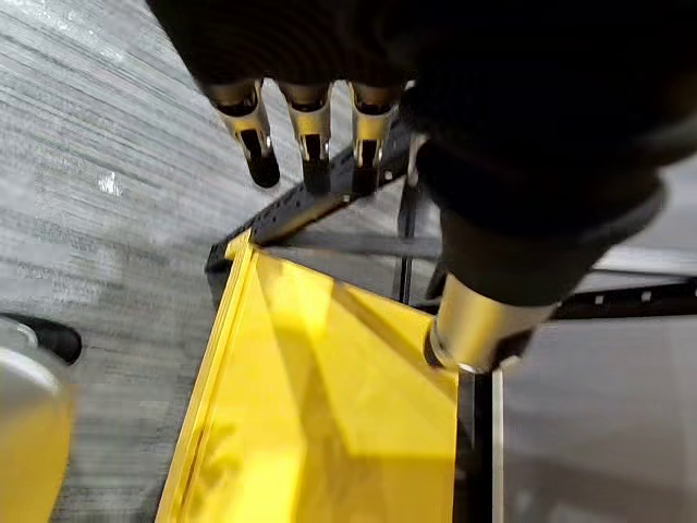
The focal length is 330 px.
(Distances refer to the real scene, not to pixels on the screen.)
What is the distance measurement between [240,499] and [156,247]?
16.95 inches

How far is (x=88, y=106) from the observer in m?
0.563

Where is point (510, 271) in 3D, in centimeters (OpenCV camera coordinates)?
(5.8, 0.0, 12.5)

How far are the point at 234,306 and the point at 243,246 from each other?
8.7cm

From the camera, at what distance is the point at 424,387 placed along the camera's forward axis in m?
0.578

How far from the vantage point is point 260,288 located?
1.438 ft

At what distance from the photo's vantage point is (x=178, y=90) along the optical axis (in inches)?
26.21

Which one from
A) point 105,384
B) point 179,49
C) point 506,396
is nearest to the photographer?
point 179,49

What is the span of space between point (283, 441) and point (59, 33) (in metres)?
0.780

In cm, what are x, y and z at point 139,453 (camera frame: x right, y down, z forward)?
(-34.4, 28.9, 52.0)

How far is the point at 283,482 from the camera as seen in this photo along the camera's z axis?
0.416 metres

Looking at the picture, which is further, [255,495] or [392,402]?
[392,402]

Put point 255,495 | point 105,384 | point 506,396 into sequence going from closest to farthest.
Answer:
point 255,495, point 105,384, point 506,396

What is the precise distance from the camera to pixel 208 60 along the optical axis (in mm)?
97

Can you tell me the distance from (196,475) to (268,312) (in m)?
0.199

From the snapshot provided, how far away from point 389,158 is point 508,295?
168 mm

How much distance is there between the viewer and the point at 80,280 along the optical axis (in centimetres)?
51.3

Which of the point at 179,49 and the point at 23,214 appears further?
the point at 23,214

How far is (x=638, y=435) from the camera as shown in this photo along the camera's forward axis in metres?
0.616

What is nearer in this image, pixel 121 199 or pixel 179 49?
pixel 179 49

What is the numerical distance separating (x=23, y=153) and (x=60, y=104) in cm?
10.5

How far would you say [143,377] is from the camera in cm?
54.3

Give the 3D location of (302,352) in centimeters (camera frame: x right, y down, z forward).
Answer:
(-7.7, 11.3, 45.8)
